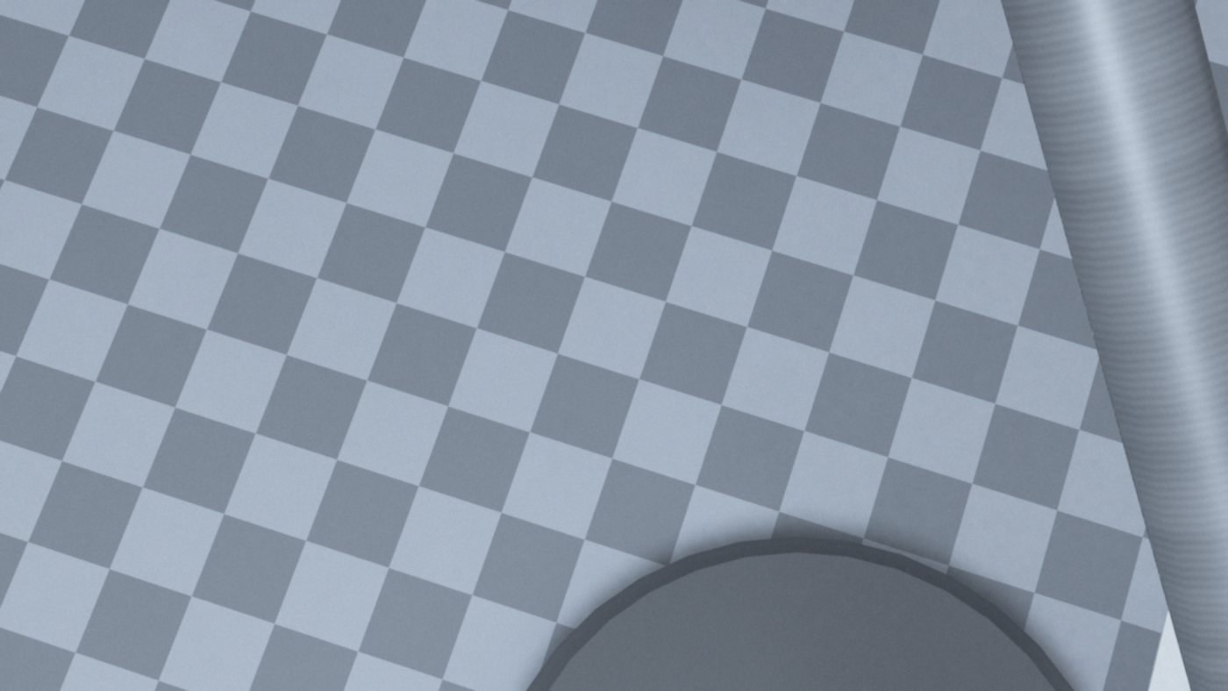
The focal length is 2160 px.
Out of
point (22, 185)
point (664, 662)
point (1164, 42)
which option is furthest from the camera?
point (22, 185)

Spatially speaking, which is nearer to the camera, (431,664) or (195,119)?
(431,664)

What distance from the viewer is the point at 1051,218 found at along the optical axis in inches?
22.14

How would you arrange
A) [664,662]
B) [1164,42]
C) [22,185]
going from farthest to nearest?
1. [22,185]
2. [664,662]
3. [1164,42]

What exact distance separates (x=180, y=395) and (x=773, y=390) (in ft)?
0.495

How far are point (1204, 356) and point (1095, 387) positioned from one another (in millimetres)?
415

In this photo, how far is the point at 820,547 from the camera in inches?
20.40

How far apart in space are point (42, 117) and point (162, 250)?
51 mm

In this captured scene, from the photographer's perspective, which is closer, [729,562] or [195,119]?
[729,562]

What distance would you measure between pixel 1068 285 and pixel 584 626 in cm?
15.5

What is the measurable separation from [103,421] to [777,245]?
0.585ft

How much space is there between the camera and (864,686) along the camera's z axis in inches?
19.92

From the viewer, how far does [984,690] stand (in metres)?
0.505

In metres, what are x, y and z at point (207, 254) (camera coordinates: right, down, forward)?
(-0.106, -0.024, 0.561)

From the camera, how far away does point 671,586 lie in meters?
0.513

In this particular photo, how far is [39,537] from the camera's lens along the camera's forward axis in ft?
1.766

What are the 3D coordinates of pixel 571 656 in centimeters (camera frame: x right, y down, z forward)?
(-1.0, 7.3, 50.9)

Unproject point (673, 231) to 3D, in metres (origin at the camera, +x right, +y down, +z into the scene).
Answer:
(0.015, -0.030, 0.562)

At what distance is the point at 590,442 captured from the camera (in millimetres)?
545

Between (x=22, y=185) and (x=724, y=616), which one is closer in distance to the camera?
(x=724, y=616)

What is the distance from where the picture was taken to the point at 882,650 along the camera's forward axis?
508mm

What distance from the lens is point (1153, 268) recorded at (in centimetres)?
14.1
